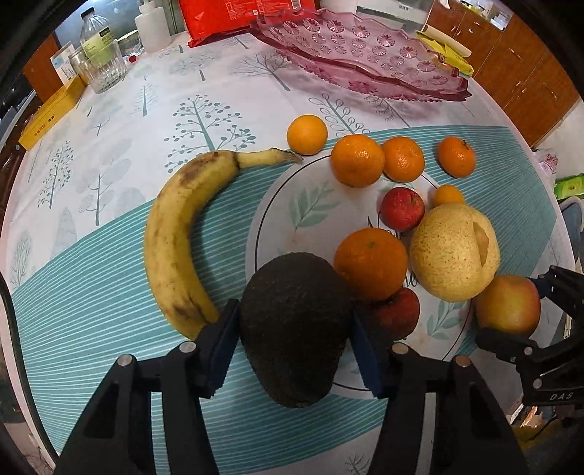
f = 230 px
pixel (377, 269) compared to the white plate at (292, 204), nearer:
Pixel (377, 269)
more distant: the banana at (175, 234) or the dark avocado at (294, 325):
The banana
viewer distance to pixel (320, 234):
15.7 centimeters
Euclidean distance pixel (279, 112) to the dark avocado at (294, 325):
19.5 centimeters
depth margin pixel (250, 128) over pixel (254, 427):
6.9 centimeters
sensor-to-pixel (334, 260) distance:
13.0 centimeters
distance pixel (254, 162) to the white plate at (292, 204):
4.2 centimeters
